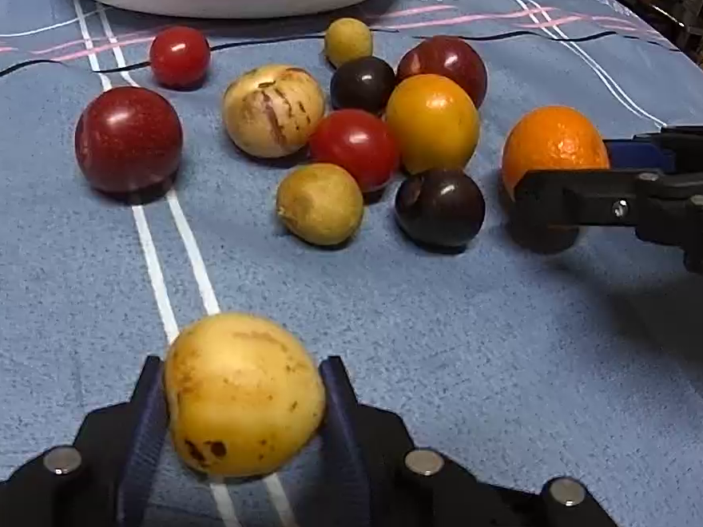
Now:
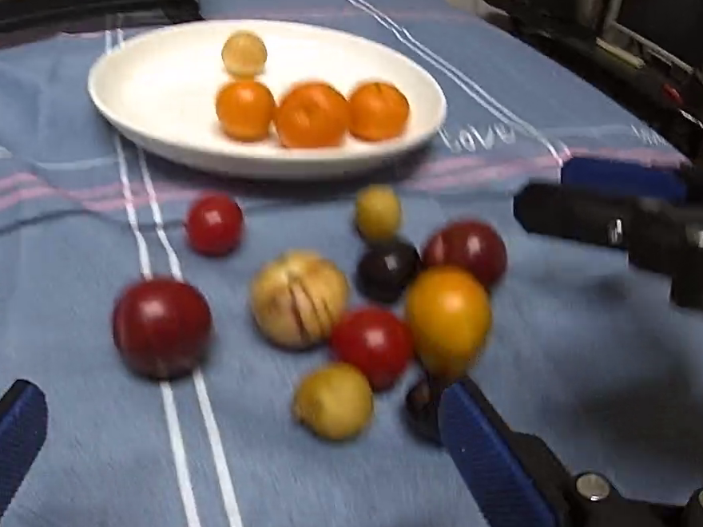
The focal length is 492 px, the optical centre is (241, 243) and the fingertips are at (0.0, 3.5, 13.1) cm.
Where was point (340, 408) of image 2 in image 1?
[328, 202]
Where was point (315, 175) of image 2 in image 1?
[281, 10]
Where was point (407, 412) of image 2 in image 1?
[399, 218]
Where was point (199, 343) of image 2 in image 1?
[170, 158]
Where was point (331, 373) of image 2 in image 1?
[314, 170]
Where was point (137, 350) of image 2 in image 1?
[104, 164]
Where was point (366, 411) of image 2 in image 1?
[356, 212]
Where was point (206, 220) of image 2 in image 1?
[171, 51]
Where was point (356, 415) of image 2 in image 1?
[346, 213]
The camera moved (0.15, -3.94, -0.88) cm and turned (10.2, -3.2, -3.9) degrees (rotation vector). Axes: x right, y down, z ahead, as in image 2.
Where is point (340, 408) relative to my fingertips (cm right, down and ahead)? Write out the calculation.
Same point in image 1: (328, 202)
Lens distortion: too large to triangulate
Depth by eye ≈ 15.6 cm
Right of the camera ≈ 3.3 cm
Down from the camera ≈ 5.5 cm
Offset = (right, down, depth) − fingertips = (3.3, 5.5, 15.6) − (0.0, 3.5, 13.1) = (3.3, 2.0, 2.5) cm
Between the fingers? no
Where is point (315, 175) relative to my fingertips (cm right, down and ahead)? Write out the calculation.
Same point in image 1: (281, 10)
Lens distortion: too large to triangulate
Depth by eye ≈ 26.0 cm
Right of the camera = (x − centre x) × depth ÷ focal length = (315 − 241) × 26.0 ÷ 492 = 3.9 cm
Down from the camera = (y − centre y) × depth ÷ focal length = (175 − 243) × 26.0 ÷ 492 = -3.6 cm
Offset = (right, down, depth) − fingertips = (3.9, -3.6, 26.0) − (0.0, 3.5, 13.1) = (3.9, -7.1, 12.9) cm
Between the fingers? no
